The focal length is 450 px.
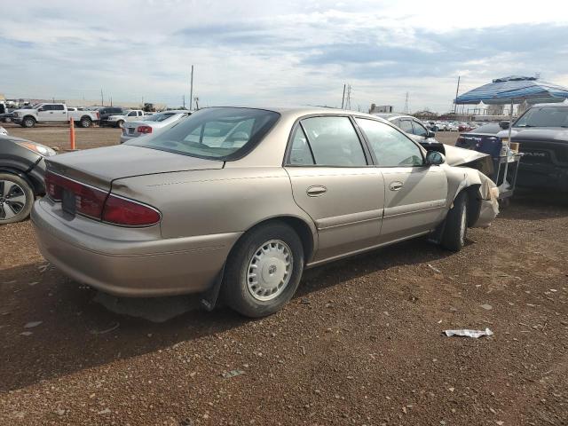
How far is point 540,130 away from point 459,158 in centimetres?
393

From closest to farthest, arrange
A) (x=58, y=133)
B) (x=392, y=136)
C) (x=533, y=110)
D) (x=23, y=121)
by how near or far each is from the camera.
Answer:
(x=392, y=136) → (x=533, y=110) → (x=58, y=133) → (x=23, y=121)

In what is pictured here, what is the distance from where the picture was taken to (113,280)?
103 inches

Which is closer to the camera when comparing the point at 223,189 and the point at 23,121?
the point at 223,189

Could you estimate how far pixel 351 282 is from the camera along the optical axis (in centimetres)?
405

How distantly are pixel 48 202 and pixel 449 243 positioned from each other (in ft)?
13.0

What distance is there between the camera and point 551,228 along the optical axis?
252 inches

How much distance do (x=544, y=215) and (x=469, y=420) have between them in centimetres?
601

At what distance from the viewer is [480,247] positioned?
534 cm

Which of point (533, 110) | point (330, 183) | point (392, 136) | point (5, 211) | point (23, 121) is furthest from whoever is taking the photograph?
point (23, 121)

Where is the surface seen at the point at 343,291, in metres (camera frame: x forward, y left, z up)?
(3.86, -0.51, -0.68)

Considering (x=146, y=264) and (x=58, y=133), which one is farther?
(x=58, y=133)

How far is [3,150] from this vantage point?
17.5ft

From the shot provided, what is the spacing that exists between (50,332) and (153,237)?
1.09 metres

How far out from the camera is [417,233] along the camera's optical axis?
4.56 metres

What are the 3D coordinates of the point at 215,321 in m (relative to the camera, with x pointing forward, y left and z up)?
(3.20, 0.49, -0.78)

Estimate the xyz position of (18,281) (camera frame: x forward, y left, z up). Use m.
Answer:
(3.76, 2.23, -0.58)

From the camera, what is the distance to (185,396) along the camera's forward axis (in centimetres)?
241

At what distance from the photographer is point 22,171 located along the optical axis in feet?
17.6

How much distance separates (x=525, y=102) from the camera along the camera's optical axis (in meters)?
10.3

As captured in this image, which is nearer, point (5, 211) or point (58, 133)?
point (5, 211)

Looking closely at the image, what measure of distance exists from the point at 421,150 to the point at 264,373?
9.30ft

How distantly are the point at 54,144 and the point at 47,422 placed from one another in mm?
17691
